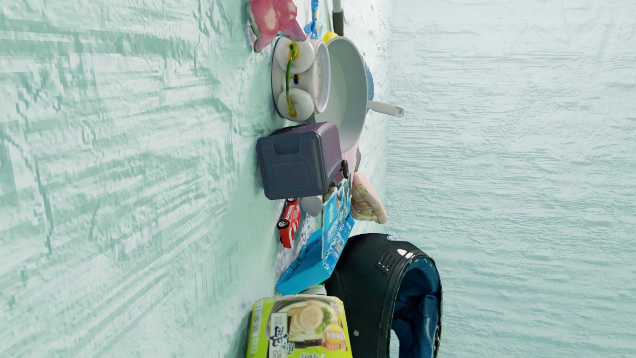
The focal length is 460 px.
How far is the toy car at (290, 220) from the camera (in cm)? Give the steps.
Opposite edges: (297, 197), (283, 246)
Actual span ≈ 7.8 cm
Apparent span = √((297 - 283)² + (246 - 197)²) = 51 px
Distance from the camera = focal length × actual span / apparent span = 460 × 7.8 / 51 = 70.4 cm
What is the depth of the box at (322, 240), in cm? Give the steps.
Opposite edges: (350, 179), (285, 294)
Actual span ≈ 22.3 cm
Apparent span = √((350 - 285)² + (294 - 179)²) = 132 px
Distance from the camera = focal length × actual span / apparent span = 460 × 22.3 / 132 = 77.7 cm
